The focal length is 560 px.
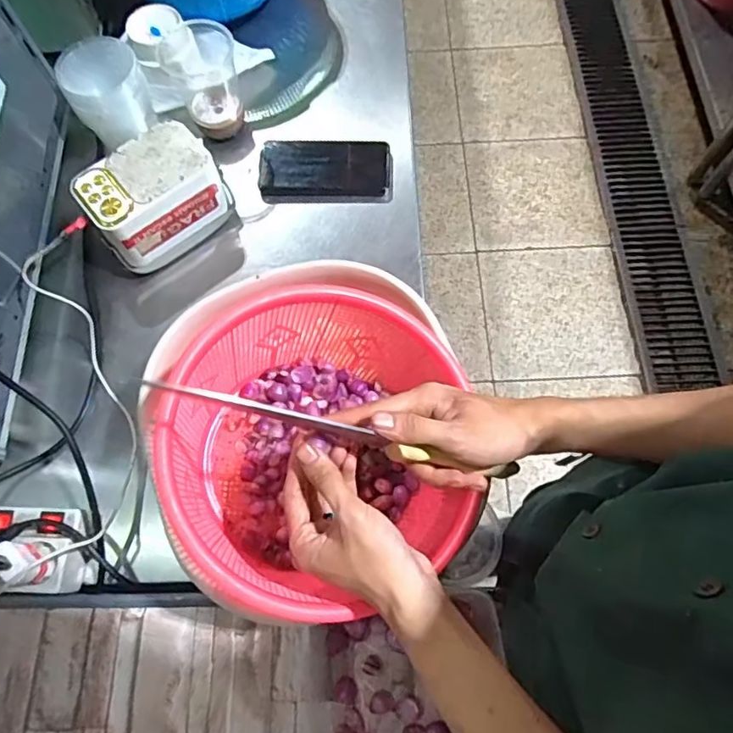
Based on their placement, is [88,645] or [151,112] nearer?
[88,645]

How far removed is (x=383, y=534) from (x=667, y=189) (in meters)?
1.742

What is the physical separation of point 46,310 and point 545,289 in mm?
1298

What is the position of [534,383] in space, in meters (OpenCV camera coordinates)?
(0.450, 0.045, 1.495)

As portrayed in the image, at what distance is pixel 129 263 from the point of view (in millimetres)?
658

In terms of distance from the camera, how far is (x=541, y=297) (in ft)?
5.202

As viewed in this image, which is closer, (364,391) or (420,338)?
(420,338)

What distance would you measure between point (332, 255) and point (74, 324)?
31.1 cm

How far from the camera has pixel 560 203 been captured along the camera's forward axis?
1.696m

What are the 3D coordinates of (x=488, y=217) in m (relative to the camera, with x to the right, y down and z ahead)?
(0.367, -0.449, 1.680)

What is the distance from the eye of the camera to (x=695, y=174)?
1672 millimetres

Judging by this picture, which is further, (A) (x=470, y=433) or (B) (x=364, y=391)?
(B) (x=364, y=391)

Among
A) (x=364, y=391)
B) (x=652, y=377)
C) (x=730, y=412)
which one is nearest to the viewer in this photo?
(x=730, y=412)

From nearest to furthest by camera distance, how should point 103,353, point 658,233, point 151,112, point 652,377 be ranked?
point 103,353 < point 151,112 < point 652,377 < point 658,233

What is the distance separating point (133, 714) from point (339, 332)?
403mm

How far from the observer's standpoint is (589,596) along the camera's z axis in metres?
0.314

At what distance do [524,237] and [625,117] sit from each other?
596 mm

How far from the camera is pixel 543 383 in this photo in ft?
4.911

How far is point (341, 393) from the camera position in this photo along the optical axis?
22.23 inches

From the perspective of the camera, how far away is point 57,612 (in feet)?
1.714

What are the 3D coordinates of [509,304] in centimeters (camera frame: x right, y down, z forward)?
(40.4, -17.5, 157.5)

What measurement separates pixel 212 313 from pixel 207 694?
1.130 ft

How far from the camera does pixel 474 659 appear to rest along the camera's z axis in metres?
0.348
